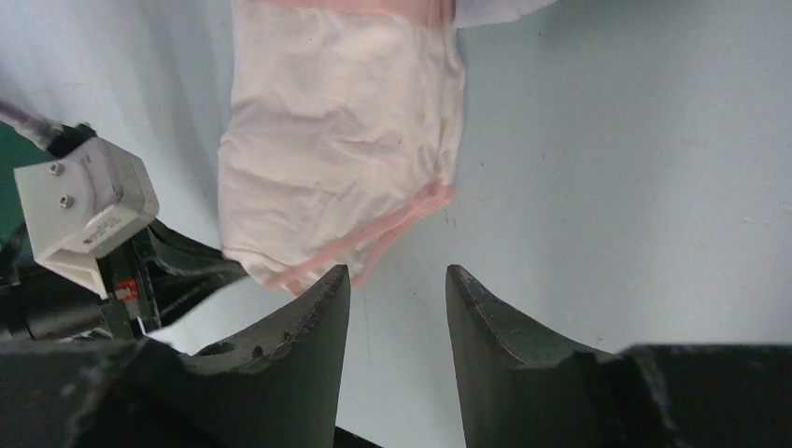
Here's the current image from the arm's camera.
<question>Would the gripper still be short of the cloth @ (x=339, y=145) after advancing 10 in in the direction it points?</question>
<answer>No</answer>
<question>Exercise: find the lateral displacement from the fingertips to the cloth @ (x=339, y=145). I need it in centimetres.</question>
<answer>Left 3.7 cm</answer>
